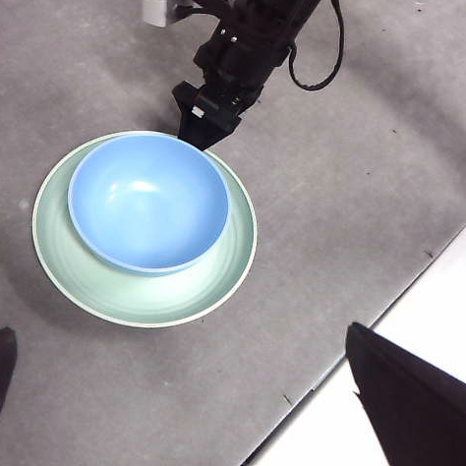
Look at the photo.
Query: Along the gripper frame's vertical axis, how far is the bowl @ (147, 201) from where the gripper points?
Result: The up/down move of the end effector in its own frame that lines it up with the bowl @ (147, 201) is 5.2 cm down.
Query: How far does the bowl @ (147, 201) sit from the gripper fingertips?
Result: The straight-line distance between the gripper tips and the bowl @ (147, 201) is 31.2 cm.
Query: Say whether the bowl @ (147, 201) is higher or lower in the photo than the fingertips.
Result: The bowl @ (147, 201) is higher in the photo.
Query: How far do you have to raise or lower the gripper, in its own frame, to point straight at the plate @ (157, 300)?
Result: The gripper's vertical error to the plate @ (157, 300), expressed in its own frame, is 11.4 cm down.
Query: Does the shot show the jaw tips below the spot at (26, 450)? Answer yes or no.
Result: No.
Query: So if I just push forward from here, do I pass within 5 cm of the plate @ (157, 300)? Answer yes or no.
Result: No.
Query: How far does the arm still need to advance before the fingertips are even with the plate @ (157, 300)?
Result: The plate @ (157, 300) lies ahead of the gripper tips, along the gripper axis, by 22.4 cm.
